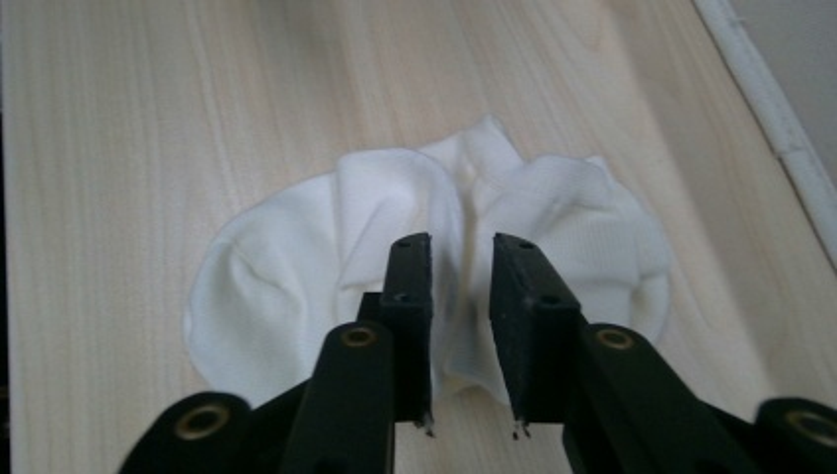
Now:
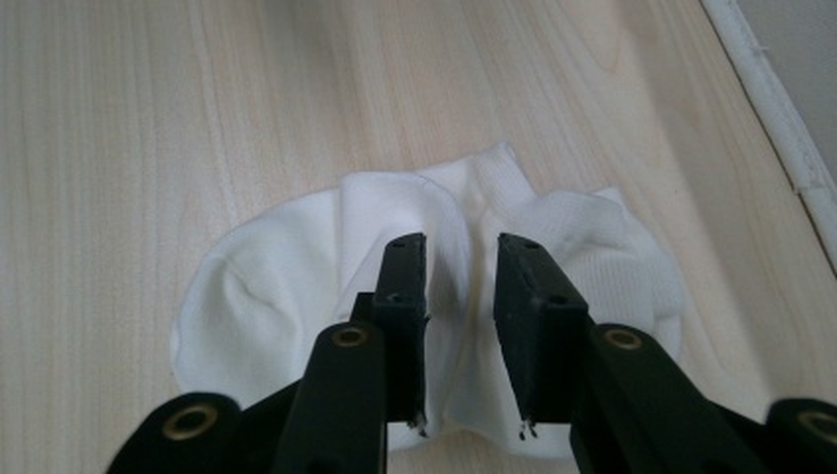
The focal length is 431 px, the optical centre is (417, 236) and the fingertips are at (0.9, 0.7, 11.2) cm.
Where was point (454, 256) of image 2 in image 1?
[446, 226]
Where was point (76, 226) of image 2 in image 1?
[86, 217]
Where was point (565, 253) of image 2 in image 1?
[553, 215]
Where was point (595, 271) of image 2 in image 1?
[582, 233]
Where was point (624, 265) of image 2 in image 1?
[610, 226]
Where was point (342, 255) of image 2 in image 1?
[341, 232]
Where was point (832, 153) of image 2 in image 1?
[809, 116]
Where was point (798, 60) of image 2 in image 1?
[773, 28]
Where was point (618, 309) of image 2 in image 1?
[605, 268]
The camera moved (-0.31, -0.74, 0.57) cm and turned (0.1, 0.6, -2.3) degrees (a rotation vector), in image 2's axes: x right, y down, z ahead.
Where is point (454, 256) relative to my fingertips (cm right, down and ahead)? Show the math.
Same point in image 1: (446, 226)
Lens distortion: small
With the camera's turn undone = (446, 226) rotated by (-0.1, -0.6, 2.3) degrees = (442, 228)
Parallax in y = 228 - 256 = -28 px
Pixels from centre = 228 - 236 = -8 px
Depth = (focal length · move down - pixels from centre · move ahead) / parallax = (431 · (-0.74) - (-8) · 0.57) / (-28) = (-318.94 - (-4.56)) / (-28) = -314.38 / (-28) = 11.2 cm
Right of the camera = (x - centre x) · depth / focal length = (454 - 417) · 11.2 / 431 = 1.0 cm
Down from the camera = (y - centre y) · depth / focal length = (256 - 236) · 11.2 / 431 = 0.5 cm
Offset = (right, down, depth) - fingertips = (1.0, 0.5, 11.2) - (0.9, 0.7, 11.2) = (0.1, -0.2, 0.0) cm
Between the fingers? yes
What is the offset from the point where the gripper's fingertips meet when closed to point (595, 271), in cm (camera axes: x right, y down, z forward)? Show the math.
Same point in image 1: (582, 233)
Lens distortion: small
With the camera's turn undone = (582, 233) rotated by (-0.1, -0.6, 2.3) degrees = (577, 240)
Parallax in y = 240 - 271 = -31 px
Pixels from centre = 240 - 236 = 4 px
Depth = (focal length · move down - pixels from centre · move ahead) / parallax = (431 · (-0.74) - 4 · 0.57) / (-31) = (-318.94 - 2.28) / (-31) = -321.22 / (-31) = 10.4 cm
Right of the camera = (x - centre x) · depth / focal length = (595 - 417) · 10.4 / 431 = 4.3 cm
Down from the camera = (y - centre y) · depth / focal length = (271 - 236) · 10.4 / 431 = 0.8 cm
Offset = (right, down, depth) - fingertips = (4.3, 0.8, 10.4) - (0.9, 0.7, 11.2) = (3.4, 0.1, -0.8) cm
Between the fingers? maybe
